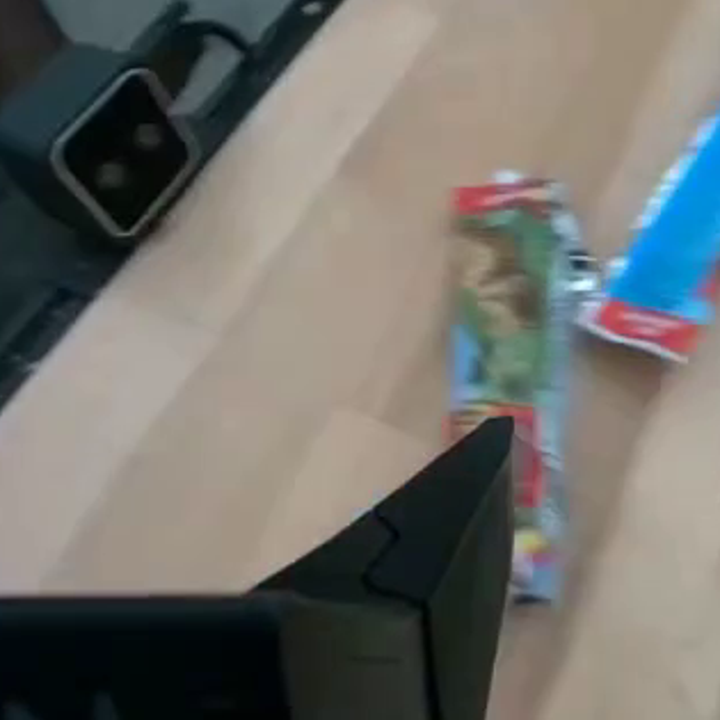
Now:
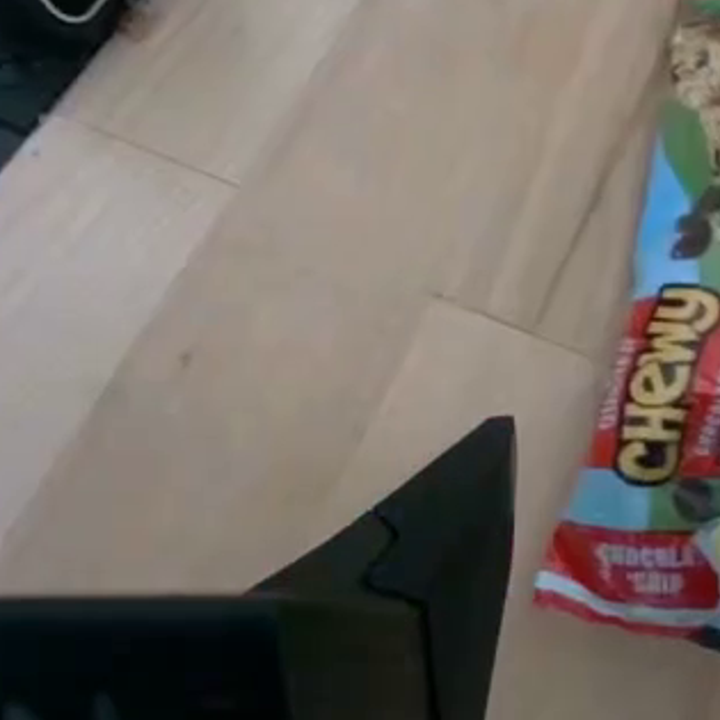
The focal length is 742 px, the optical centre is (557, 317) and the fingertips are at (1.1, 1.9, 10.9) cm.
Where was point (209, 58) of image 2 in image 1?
[204, 254]
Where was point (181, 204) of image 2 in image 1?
[180, 345]
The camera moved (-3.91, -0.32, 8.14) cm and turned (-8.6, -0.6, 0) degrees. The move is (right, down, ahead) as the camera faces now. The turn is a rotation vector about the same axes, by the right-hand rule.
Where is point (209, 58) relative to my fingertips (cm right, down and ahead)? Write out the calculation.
Match in image 1: (204, 254)
Lens distortion: small
With the camera's turn undone = (204, 254) rotated by (8.6, 0.6, 0) degrees = (205, 140)
Disparity in y = 140 - 58 = 82 px
Pixels from centre = 140 - 317 = -177 px
Depth = (focal length * move down - pixels from centre * move ahead) / disparity = (742 * (-0.32) - (-177) * 8.14) / 82 = (-237.44 - (-1440.78)) / 82 = 1203.34 / 82 = 14.7 cm
Right of the camera = (x - centre x) * depth / focal length = (209 - 557) * 14.7 / 742 = -6.9 cm
Down from the camera = (y - centre y) * depth / focal length = (58 - 317) * 14.7 / 742 = -5.1 cm
From the fingertips = (right, down, depth) - fingertips = (-6.9, -5.1, 14.7) - (1.1, 1.9, 10.9) = (-8.0, -7.0, 3.8) cm
Between the fingers? no
